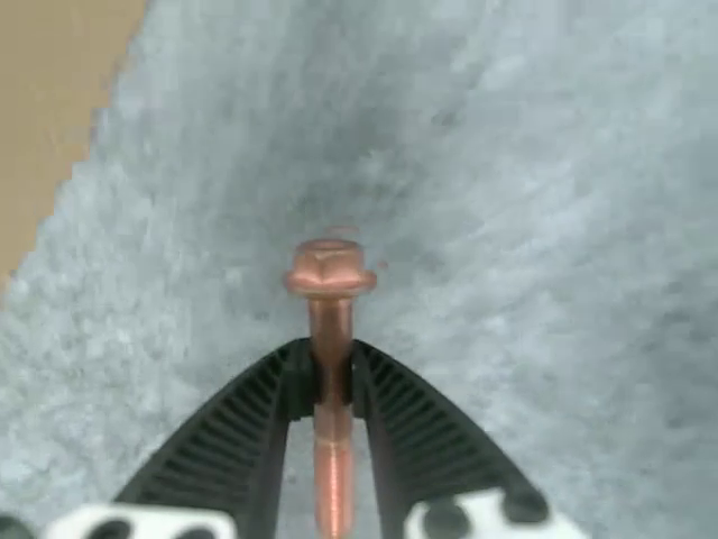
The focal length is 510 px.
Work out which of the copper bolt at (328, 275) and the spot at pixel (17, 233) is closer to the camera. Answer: The copper bolt at (328, 275), I think.
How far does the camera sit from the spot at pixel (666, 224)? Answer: It's 18.3 centimeters away.
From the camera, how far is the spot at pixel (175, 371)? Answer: Approximately 17.3 centimeters.
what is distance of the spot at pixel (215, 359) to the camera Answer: Depth: 17.4 centimeters.
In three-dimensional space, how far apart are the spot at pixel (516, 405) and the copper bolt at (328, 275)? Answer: They're about 10.6 centimeters apart.
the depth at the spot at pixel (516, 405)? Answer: Looks like 18.1 centimeters.
